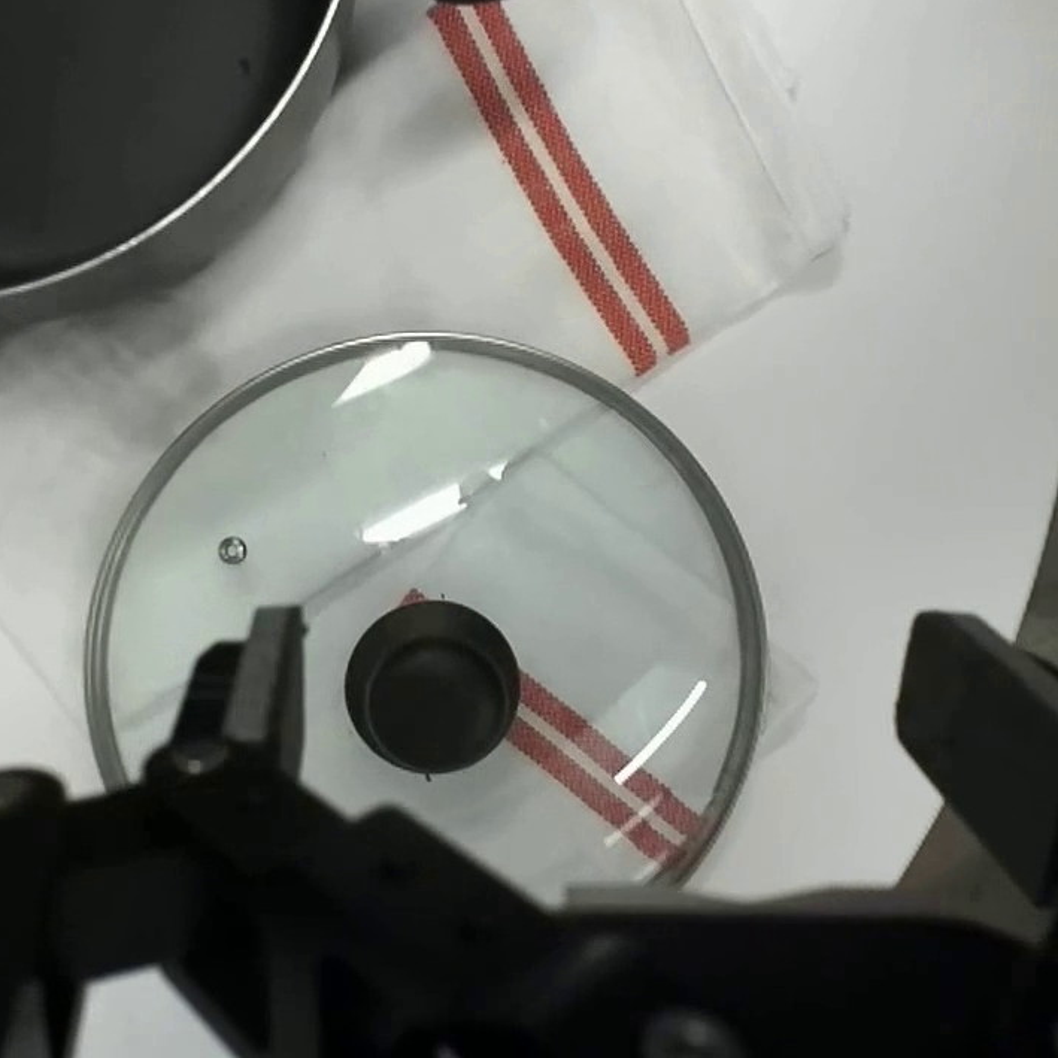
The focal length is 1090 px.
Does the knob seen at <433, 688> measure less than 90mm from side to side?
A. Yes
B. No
A. Yes

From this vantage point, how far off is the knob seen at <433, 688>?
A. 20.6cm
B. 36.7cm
B. 36.7cm

